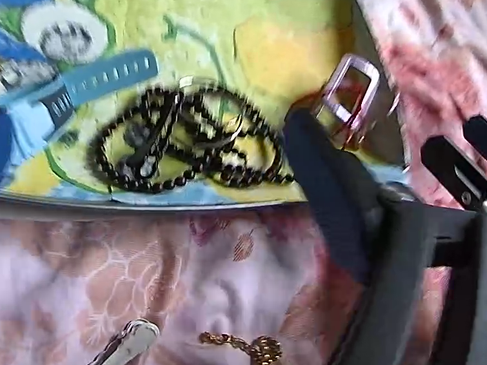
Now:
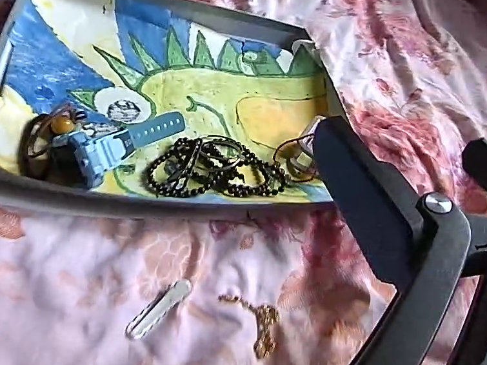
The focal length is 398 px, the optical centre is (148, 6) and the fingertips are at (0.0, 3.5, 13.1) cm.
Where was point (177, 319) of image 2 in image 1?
out of view
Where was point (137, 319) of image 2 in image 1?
out of view
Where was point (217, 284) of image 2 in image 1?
[199, 315]
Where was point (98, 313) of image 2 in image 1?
out of view
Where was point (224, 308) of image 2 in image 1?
[207, 355]
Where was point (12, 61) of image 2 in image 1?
out of view
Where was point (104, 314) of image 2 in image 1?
out of view
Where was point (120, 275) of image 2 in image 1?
[51, 320]
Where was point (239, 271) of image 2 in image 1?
[231, 294]
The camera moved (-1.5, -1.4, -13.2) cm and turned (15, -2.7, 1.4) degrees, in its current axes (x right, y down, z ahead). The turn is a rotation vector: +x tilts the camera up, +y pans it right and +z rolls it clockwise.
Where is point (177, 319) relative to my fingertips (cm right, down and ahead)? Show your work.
Same point in image 1: out of view, so can't triangulate
Estimated depth ≈ 20.8 cm
Right of the camera ≈ 2.0 cm
Down from the camera ≈ 21.3 cm
Offset = (right, down, depth) - fingertips = (2.0, 21.3, 20.8) - (0.0, 3.5, 13.1) = (2.0, 17.8, 7.7) cm
If I closed now, would that point be between the fingertips? no
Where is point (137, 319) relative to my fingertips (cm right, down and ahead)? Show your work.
Same point in image 1: out of view, so can't triangulate
Estimated depth ≈ 20.3 cm
Right of the camera ≈ -0.8 cm
Down from the camera ≈ 20.7 cm
Offset = (right, down, depth) - fingertips = (-0.8, 20.7, 20.3) - (0.0, 3.5, 13.1) = (-0.8, 17.2, 7.2) cm
If I closed now, would that point be between the fingertips? no
